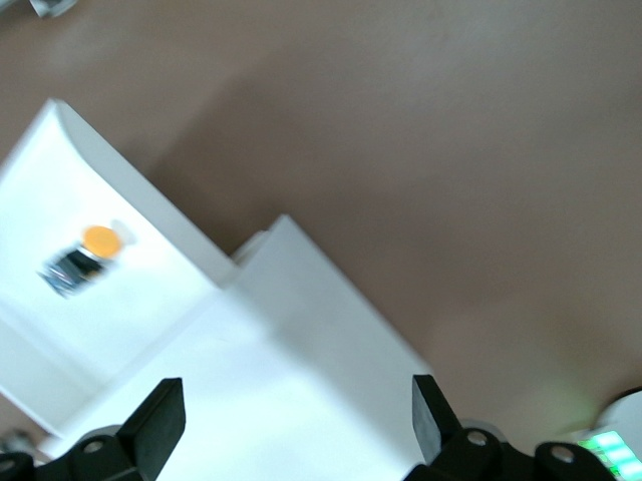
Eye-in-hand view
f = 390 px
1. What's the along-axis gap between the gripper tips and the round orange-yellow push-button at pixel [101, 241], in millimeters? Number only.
221
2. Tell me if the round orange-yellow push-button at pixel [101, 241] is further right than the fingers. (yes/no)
No
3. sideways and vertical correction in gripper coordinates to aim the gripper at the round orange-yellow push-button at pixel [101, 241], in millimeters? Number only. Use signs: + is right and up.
(-204, 36)
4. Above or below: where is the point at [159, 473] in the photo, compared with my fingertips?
Below
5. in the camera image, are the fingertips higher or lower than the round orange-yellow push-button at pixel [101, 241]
Lower
